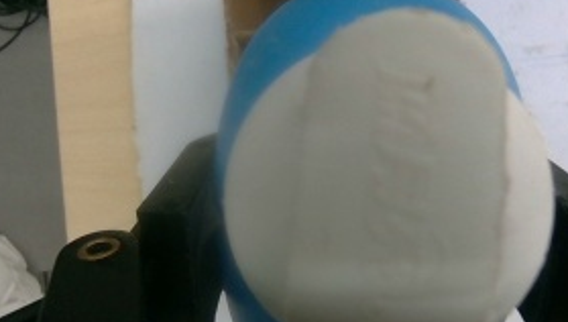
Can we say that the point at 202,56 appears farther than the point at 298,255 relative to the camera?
Yes

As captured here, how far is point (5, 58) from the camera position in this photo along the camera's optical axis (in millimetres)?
1140

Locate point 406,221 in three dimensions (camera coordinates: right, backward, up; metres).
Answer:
(0.017, -0.061, -0.008)

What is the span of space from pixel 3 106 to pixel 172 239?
4.194ft

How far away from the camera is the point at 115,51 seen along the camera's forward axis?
39.3 cm

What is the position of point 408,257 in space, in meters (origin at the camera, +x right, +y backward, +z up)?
(0.017, -0.061, -0.013)

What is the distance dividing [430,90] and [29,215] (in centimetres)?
126.3

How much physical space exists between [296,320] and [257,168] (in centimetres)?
2.3

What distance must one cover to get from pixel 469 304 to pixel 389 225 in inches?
0.64

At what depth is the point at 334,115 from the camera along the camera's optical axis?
0.201 ft

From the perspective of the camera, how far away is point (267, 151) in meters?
0.064

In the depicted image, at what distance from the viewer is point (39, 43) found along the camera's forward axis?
1.121 m

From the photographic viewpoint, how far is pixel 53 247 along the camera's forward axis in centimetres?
112.5

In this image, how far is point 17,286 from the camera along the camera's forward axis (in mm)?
1123

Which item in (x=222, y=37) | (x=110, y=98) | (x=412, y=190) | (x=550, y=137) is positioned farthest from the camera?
(x=110, y=98)

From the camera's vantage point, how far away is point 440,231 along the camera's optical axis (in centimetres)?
6.0

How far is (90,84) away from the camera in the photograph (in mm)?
399

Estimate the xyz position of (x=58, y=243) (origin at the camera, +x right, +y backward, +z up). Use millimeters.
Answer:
(-552, -1123, -202)

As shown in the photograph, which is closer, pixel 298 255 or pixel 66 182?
pixel 298 255

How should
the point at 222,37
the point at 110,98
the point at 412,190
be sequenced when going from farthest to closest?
the point at 110,98, the point at 222,37, the point at 412,190
